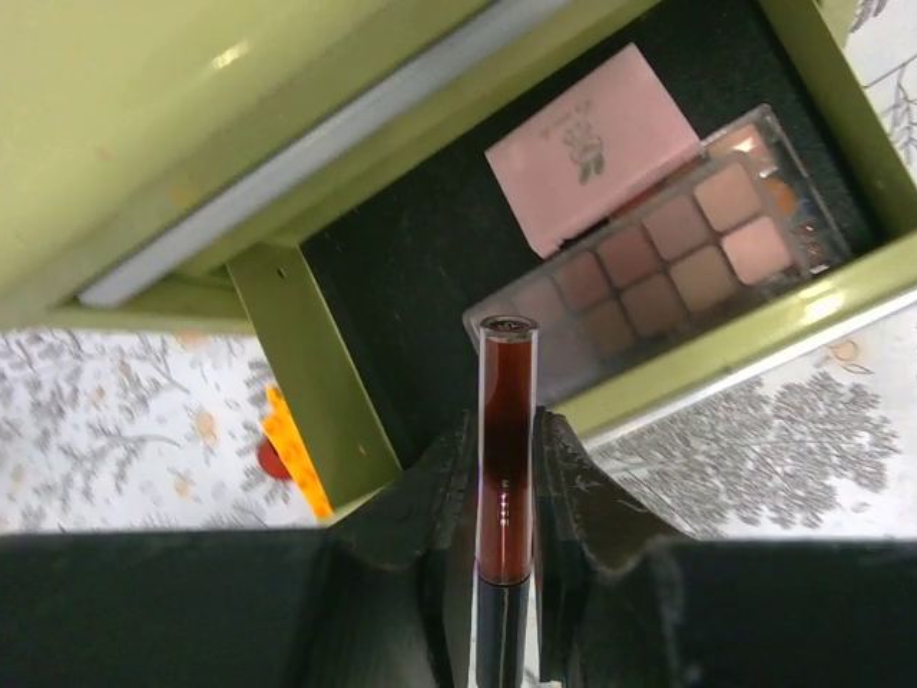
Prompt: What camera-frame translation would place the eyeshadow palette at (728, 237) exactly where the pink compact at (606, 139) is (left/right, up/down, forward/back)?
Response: left by 0.041 m, then up by 0.040 m, then forward by 0.016 m

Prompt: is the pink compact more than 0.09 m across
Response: no

